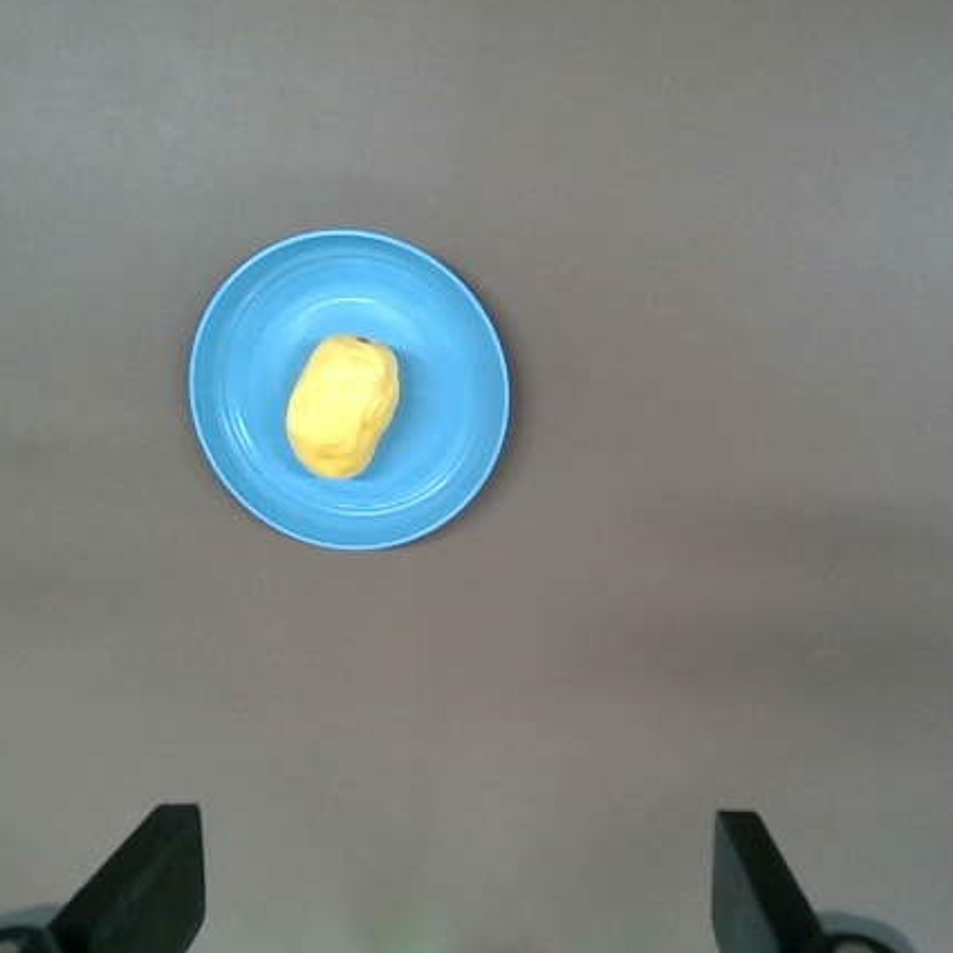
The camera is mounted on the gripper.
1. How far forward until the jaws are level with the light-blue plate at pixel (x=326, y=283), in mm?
398
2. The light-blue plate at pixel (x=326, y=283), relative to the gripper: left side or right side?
left
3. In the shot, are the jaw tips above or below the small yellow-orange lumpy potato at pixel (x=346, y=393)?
below
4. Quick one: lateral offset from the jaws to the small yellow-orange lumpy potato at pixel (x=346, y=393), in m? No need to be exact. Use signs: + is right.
-0.09
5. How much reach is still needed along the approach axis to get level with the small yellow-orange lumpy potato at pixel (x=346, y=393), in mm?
360
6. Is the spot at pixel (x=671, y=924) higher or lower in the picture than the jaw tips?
lower
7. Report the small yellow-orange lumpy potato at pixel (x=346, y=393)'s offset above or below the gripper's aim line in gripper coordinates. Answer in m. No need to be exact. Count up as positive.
0.09
